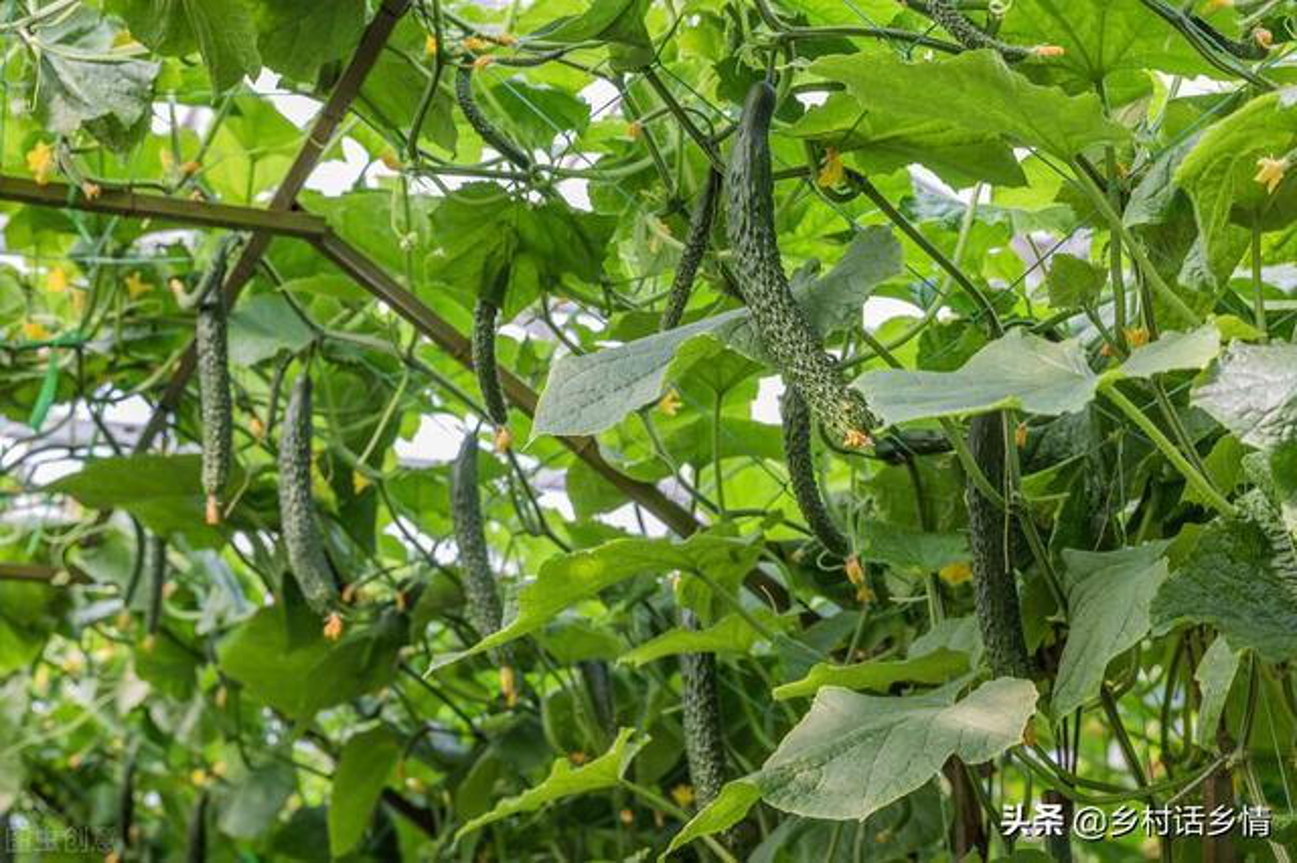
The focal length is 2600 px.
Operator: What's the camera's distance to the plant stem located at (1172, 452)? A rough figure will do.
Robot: 1.8 metres.
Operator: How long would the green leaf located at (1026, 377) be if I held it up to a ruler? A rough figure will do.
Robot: 0.2 metres.
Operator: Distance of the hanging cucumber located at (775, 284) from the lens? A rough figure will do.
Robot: 1.8 metres.
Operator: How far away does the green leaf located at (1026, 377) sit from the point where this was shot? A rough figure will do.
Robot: 1.7 metres.
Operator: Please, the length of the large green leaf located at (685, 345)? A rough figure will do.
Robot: 0.3 metres.
